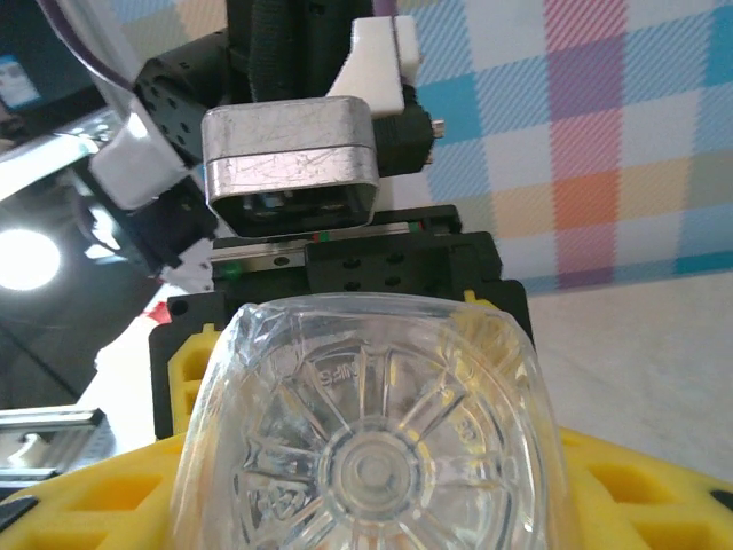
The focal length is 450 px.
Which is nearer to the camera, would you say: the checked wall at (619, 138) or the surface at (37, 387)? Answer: checked wall at (619, 138)
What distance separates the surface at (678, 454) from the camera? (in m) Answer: 0.464
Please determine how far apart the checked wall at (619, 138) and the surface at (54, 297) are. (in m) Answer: 3.347
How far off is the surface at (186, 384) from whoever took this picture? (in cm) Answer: 14.2
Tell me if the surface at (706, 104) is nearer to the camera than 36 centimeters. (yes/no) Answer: No.
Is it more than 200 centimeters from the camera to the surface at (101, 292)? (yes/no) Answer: Yes.
